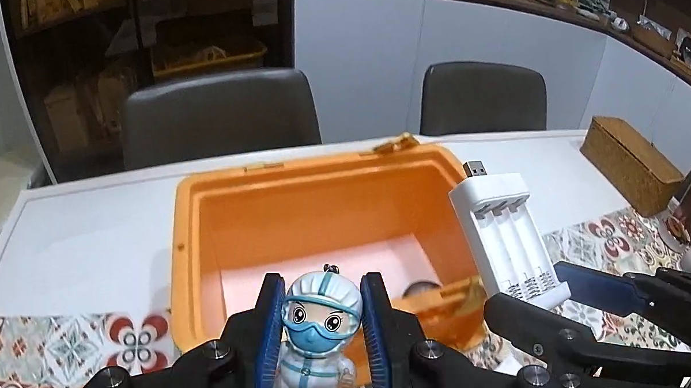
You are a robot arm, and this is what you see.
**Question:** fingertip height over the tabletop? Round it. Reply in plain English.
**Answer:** I'd estimate 0.24 metres.

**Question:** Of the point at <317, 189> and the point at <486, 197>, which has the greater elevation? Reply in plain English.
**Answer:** It's the point at <486, 197>.

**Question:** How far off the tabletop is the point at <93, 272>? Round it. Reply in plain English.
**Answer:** It's 0.00 metres up.

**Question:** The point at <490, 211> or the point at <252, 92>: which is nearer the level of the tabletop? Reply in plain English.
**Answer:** The point at <252, 92> is lower.

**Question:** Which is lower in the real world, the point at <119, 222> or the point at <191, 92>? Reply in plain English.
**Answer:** The point at <119, 222> is lower.

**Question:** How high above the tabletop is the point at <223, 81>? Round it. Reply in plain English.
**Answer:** It's 0.11 metres up.

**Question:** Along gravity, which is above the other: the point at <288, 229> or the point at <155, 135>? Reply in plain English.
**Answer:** It's the point at <288, 229>.

